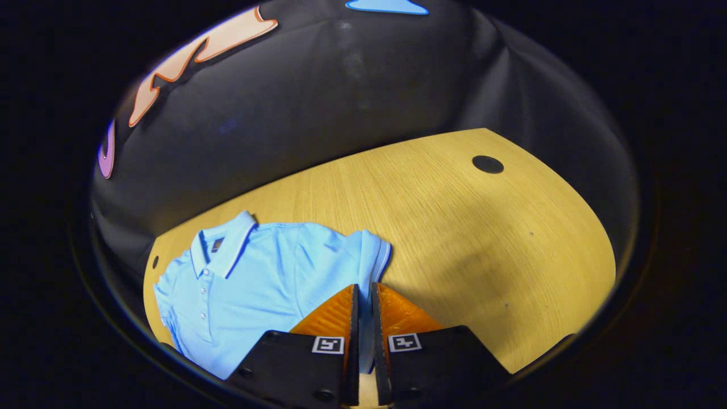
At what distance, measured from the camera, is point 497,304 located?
10.6cm

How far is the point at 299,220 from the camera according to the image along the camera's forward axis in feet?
0.762

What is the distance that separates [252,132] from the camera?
0.773 ft

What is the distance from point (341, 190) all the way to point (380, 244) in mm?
120

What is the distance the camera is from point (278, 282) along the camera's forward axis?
0.553 feet

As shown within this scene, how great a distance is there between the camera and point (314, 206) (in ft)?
0.808

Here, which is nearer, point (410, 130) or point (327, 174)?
point (327, 174)

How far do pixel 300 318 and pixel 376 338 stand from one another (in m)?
0.103

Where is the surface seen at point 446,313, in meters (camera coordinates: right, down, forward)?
(0.068, 0.099, 0.117)

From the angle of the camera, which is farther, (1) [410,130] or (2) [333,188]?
(1) [410,130]

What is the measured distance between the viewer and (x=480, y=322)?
0.328ft

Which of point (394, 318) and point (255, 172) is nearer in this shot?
point (394, 318)

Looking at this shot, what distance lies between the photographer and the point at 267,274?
17.8 cm

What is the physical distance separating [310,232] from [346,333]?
15.7cm

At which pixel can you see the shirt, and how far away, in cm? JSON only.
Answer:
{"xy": [255, 290], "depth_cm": 16.3}

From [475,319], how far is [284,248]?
223 mm

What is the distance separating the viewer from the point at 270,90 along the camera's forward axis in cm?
19.3

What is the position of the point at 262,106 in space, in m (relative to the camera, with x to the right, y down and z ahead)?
(-0.161, -0.184, 0.209)

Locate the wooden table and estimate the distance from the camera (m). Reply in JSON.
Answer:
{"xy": [454, 228], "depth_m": 0.174}
